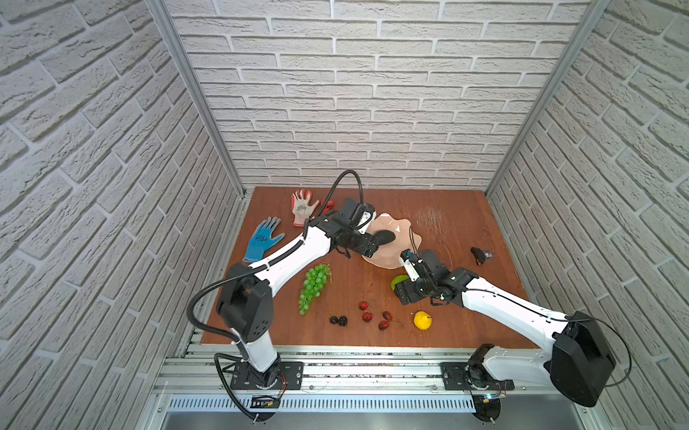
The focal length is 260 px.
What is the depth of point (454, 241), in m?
1.078
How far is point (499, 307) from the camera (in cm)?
51.8
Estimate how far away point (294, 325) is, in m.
0.850
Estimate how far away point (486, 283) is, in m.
0.578
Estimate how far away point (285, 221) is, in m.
1.127
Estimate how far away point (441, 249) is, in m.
1.047
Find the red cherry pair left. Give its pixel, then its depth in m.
(363, 305), 0.871 m
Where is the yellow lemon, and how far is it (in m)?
(422, 320), 0.818 m
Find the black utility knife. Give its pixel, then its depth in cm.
(480, 256), 101.5 cm
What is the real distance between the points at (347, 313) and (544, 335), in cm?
56.8
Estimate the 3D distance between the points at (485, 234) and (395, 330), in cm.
57.7
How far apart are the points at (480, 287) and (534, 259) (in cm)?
57.8
